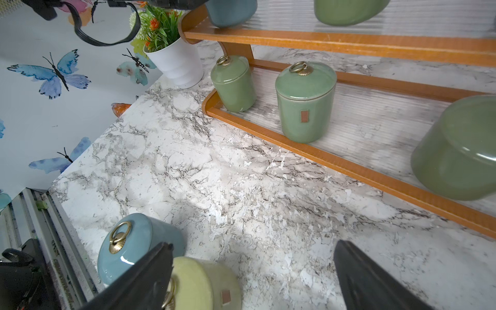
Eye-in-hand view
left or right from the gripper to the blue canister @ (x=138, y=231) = left
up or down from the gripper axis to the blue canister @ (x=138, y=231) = down
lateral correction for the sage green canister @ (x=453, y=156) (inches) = 7.4 right
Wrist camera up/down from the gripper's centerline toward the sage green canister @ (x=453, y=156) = up
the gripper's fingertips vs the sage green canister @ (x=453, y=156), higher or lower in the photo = lower
